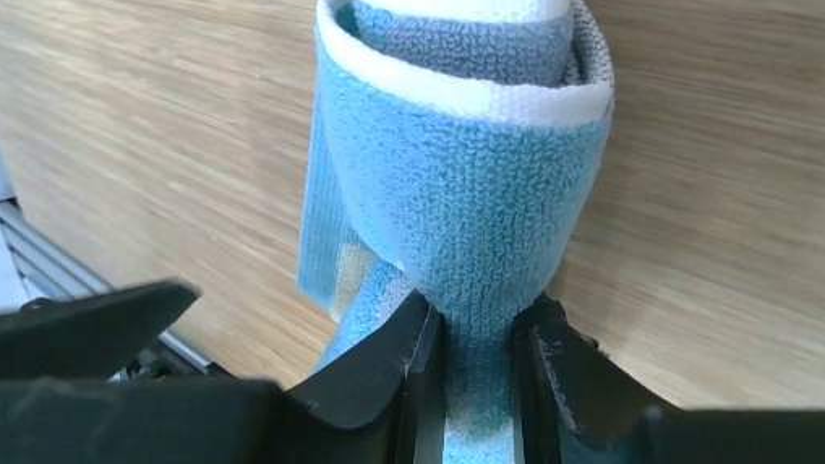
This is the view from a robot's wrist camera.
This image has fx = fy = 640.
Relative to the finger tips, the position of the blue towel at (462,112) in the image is higher.
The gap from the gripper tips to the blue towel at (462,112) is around 6.2 centimetres.
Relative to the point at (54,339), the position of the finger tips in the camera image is higher.
